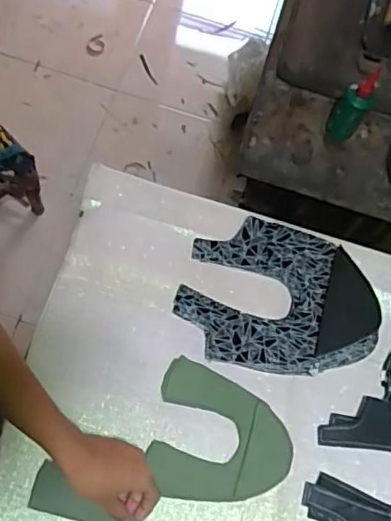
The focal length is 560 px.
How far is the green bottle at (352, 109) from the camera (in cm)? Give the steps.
Endpoints: (380, 66), (328, 141)
True size: about 13.0 cm
Size in the image = sqrt((380 - 328)^2 + (141 - 66)^2) = 91 px
Depth = focal length * true size / size in the image = 560 * 13.0 / 91 = 80.0 cm
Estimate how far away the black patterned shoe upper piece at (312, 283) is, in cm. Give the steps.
Endpoints: (173, 304), (379, 304)
True size: about 25.9 cm
Size in the image = 379 - 173 = 206 px
Depth = focal length * true size / size in the image = 560 * 25.9 / 206 = 70.4 cm
